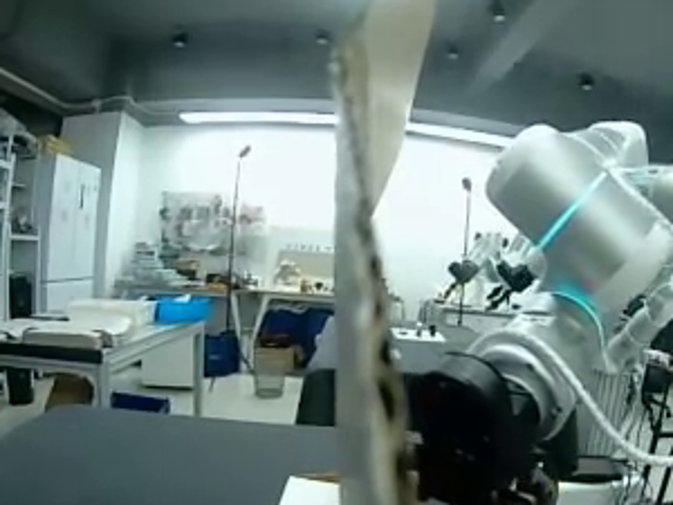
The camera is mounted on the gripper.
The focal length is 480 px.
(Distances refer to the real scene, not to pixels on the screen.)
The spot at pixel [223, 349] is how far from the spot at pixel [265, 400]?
about 0.88 m

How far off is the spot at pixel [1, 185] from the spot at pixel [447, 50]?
about 4.12 m

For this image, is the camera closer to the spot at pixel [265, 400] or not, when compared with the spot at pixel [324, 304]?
yes

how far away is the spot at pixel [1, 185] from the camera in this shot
about 2.83 m

